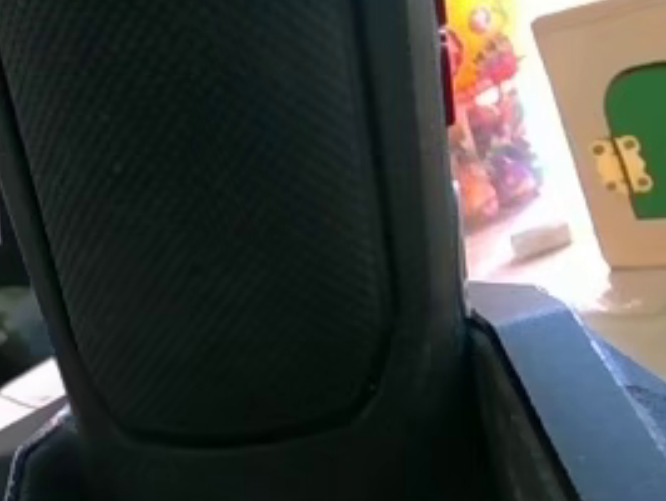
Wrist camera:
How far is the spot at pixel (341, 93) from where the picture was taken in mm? 65
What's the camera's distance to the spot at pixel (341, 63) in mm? 64
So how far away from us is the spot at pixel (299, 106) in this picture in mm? 64
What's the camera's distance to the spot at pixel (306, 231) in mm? 66
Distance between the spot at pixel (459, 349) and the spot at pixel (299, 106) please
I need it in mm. 24
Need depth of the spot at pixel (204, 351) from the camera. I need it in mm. 68
